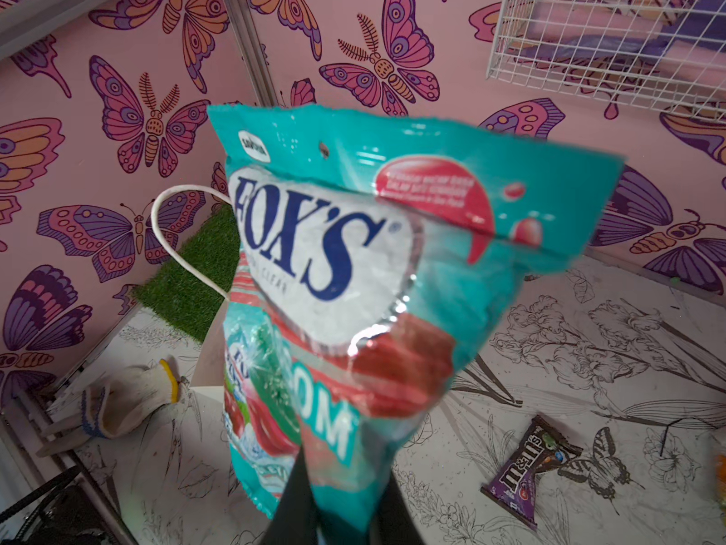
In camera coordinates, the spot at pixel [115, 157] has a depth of 49.3 cm.
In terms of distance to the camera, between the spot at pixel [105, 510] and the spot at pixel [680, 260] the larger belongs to the spot at pixel [680, 260].
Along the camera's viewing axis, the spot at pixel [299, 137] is 8.6 cm out.
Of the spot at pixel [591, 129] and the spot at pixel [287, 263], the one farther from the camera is the spot at pixel [591, 129].
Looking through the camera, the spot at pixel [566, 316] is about 51.2 cm away.
